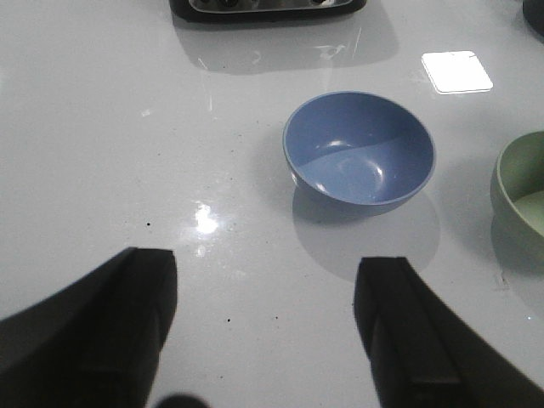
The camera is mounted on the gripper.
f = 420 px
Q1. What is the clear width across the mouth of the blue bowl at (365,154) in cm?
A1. 13.0

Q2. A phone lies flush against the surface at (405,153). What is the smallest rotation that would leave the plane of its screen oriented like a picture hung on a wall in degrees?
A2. 29

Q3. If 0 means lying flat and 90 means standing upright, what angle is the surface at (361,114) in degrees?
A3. 65

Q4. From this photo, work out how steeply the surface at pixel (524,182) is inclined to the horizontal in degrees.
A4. 48

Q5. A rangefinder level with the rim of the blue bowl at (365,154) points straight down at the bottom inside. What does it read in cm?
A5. 5.3

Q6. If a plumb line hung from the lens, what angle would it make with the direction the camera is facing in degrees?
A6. 34

